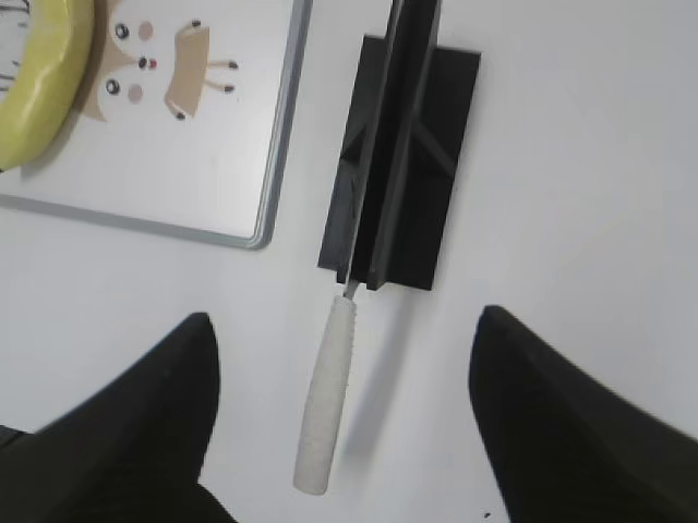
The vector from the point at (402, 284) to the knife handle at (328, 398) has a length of 15.3 cm.
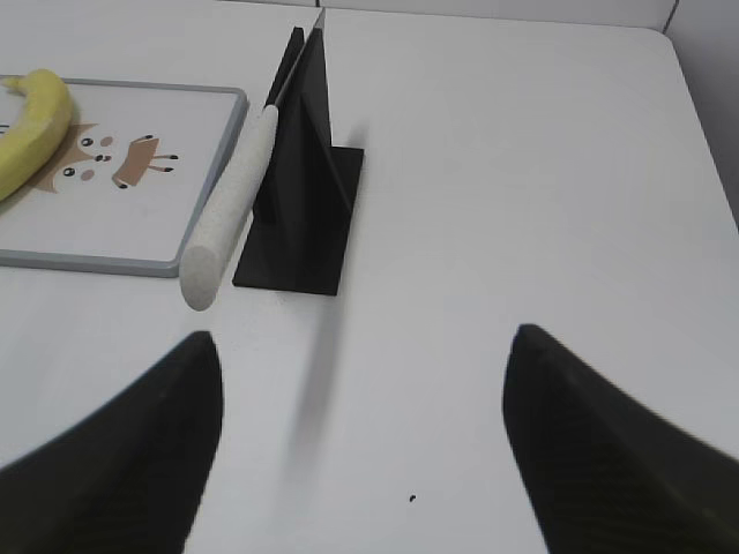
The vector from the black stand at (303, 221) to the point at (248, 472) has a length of 17.0 cm.
